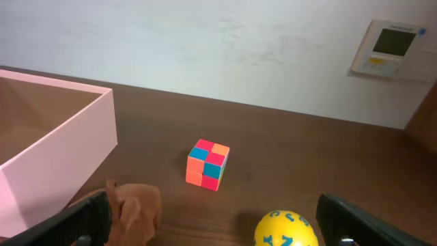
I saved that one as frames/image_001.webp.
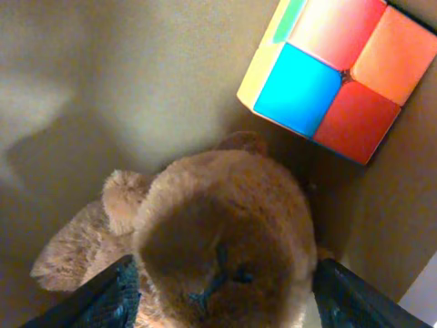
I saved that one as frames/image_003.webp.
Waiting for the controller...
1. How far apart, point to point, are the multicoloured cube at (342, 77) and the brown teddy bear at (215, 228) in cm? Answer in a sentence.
Measured in 3D, the distance from the multicoloured cube at (342, 77) to the brown teddy bear at (215, 228) is 6.6 cm.
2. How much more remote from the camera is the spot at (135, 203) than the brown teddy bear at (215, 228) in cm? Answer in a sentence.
The spot at (135, 203) is more remote from the camera than the brown teddy bear at (215, 228) by 5.9 cm.
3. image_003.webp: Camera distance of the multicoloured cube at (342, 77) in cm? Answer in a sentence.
The camera sees the multicoloured cube at (342, 77) at a depth of 9.8 cm.
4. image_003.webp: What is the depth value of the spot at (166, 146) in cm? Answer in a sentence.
Looking through the camera, the spot at (166, 146) is about 15.6 cm away.
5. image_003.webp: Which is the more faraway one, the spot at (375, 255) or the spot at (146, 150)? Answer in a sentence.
Between the spot at (146, 150) and the spot at (375, 255), the one that lies farther from the camera is the spot at (146, 150).
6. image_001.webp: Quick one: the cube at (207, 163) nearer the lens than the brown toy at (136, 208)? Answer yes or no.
No.
